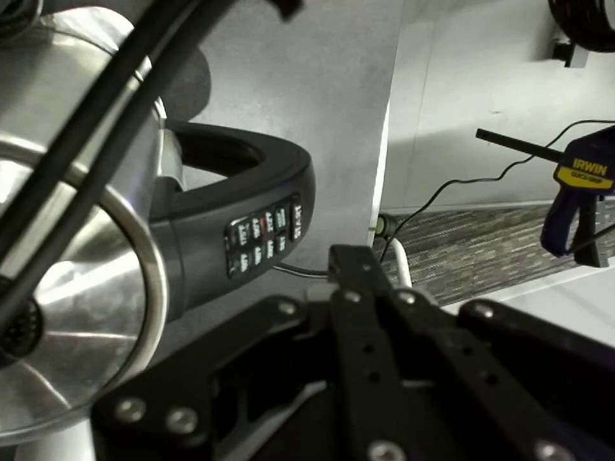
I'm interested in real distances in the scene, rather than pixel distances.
[request] how far away is point x=500, y=300 from point x=234, y=107
Tell me briefly.
[reply] ~153.5cm
[request] Where along the depth axis is point x=575, y=259, counting from the camera? Tell me briefly.
[reply] About 51.3cm from the camera.
[request] How far back from the lens is point x=472, y=161? Tell me briefly.
[reply] 164.3cm.
[request] Does point x=296, y=330 sit beyond the 7cm mark from the camera?
[reply] Yes.
[request] I'm wondering how far point x=162, y=351 is from point x=18, y=324. Tell me briefly.
[reply] I get 33.3cm.
[request] Estimate how far from the lens point x=500, y=300 is. Tell me briefly.
[reply] Point x=500, y=300 sits about 169.5cm away.
